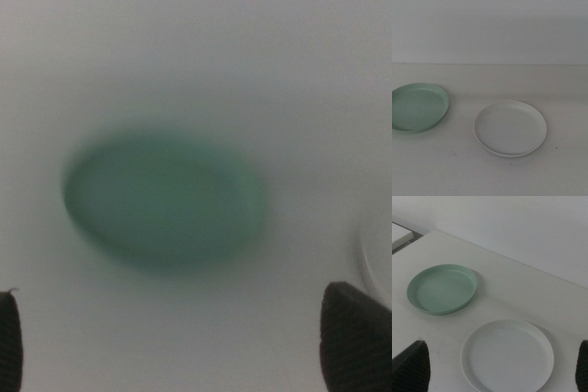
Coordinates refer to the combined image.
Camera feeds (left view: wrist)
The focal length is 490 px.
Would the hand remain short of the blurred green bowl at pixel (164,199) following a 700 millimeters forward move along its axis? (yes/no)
no

